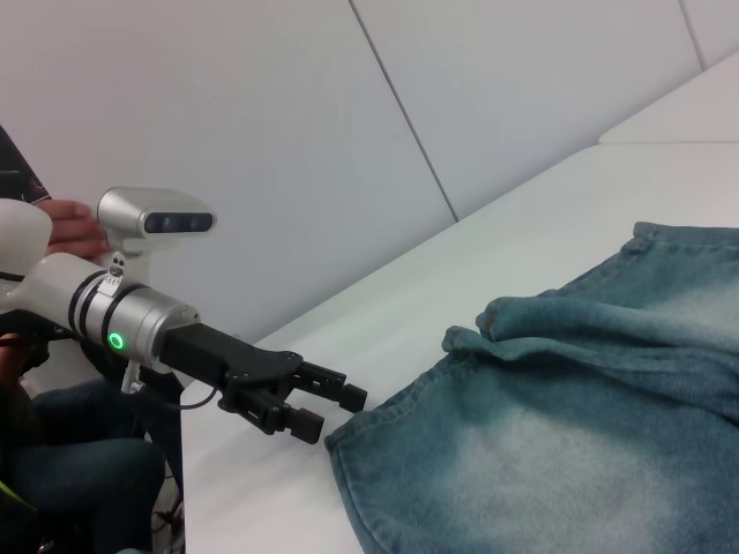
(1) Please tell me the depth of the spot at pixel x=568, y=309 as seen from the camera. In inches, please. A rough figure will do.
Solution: 18 in
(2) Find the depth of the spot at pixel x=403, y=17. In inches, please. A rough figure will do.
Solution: 32 in
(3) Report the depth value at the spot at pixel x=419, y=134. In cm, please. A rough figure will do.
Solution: 86 cm
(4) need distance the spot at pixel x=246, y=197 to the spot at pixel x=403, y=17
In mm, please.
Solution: 279 mm
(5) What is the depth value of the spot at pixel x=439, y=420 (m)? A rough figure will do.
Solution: 0.47 m
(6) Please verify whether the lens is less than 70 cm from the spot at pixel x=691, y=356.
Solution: Yes
